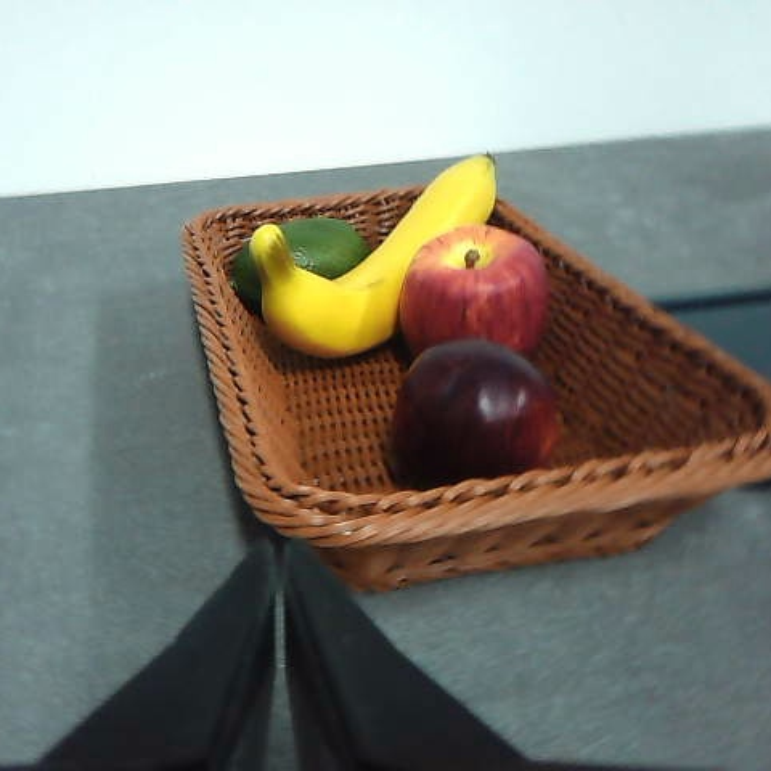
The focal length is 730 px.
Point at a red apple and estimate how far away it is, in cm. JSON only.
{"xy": [476, 288], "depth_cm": 32.4}
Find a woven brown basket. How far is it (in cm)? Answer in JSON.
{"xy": [285, 484], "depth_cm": 22.3}
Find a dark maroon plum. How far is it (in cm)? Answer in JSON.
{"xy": [473, 412], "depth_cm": 26.2}
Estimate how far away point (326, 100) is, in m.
0.685
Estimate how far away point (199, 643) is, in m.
0.088
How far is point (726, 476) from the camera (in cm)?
22.7
